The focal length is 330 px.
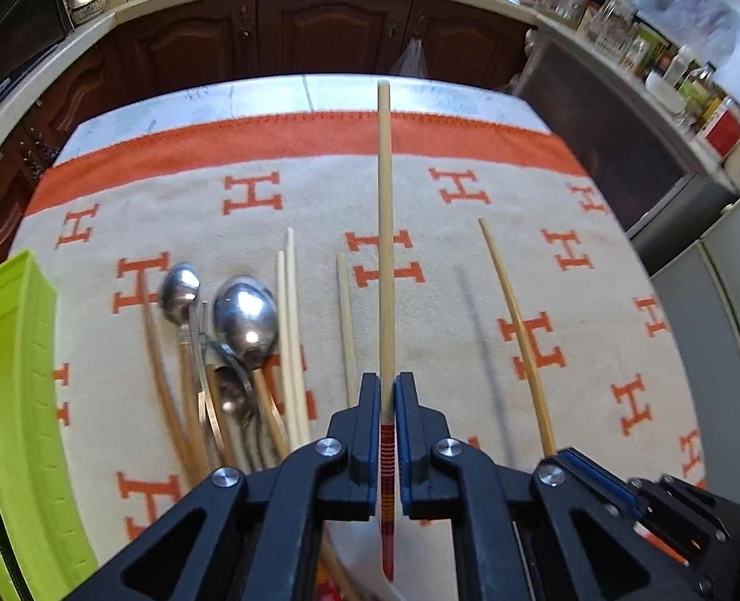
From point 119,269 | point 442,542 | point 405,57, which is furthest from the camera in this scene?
point 405,57

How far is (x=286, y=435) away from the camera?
0.521ft

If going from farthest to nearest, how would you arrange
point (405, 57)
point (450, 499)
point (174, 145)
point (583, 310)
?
point (405, 57)
point (174, 145)
point (583, 310)
point (450, 499)

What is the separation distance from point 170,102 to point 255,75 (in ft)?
1.60

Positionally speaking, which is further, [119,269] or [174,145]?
[174,145]

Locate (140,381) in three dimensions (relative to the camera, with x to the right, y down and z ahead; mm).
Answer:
(-143, 50, 164)

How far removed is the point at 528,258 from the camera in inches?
9.78

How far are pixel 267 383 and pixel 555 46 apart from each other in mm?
984

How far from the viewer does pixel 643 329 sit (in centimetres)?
23.7

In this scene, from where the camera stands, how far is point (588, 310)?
0.23m

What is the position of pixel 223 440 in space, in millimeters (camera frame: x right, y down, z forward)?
(-79, 74, 153)

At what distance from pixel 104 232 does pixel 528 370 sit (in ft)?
1.13

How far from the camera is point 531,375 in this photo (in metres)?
0.20

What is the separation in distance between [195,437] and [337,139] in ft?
0.88

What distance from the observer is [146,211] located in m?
0.22

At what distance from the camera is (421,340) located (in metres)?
0.20

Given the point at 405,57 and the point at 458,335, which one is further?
the point at 405,57

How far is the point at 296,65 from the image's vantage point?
2.191 ft

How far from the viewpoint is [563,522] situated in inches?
1.87

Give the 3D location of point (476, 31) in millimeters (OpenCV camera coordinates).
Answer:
(283, -739, 641)

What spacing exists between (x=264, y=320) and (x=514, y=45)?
1026mm

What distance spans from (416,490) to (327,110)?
0.35 metres

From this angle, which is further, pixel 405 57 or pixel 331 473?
pixel 405 57
